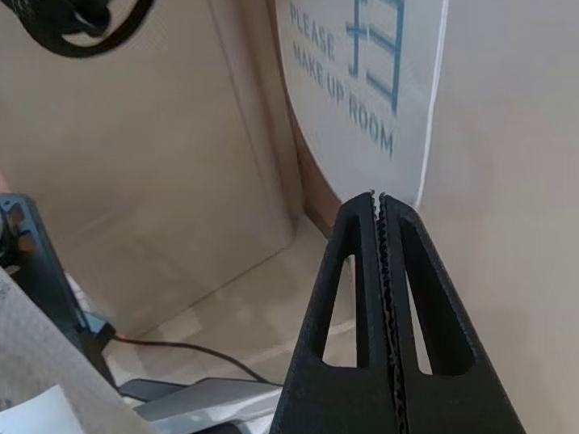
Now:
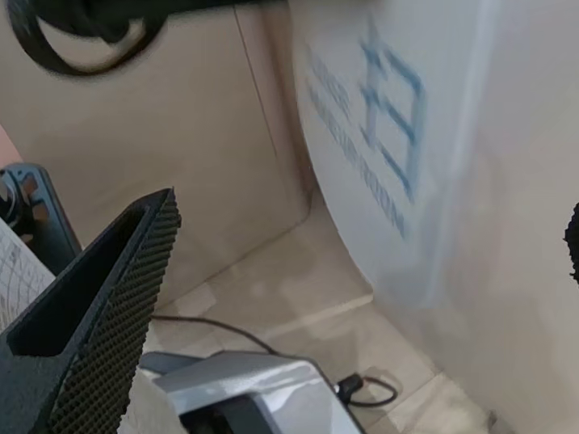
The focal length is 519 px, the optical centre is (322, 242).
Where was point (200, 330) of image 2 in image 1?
[185, 356]
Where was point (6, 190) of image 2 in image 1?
out of view
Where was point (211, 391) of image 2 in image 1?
[195, 419]
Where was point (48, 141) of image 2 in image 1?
[34, 169]
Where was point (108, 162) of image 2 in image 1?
[95, 188]
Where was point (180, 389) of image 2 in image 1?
[164, 418]
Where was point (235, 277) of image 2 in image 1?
[220, 302]
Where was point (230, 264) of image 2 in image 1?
[215, 289]
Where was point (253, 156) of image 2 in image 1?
[239, 182]
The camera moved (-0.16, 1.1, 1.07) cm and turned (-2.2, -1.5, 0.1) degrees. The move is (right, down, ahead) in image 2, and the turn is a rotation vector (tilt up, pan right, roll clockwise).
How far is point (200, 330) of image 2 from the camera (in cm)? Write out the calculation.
In image 1: (185, 356)
Lens distortion: small
Without the rotation = (185, 356) rotated by (2.2, 1.5, -0.1) degrees = (201, 335)
Shift in y = 335 − 330 = 5 px, too small to triangulate
Depth ≈ 107.1 cm
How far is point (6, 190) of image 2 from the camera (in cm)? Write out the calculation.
In image 1: out of view, so can't triangulate
Depth ≈ 52.7 cm
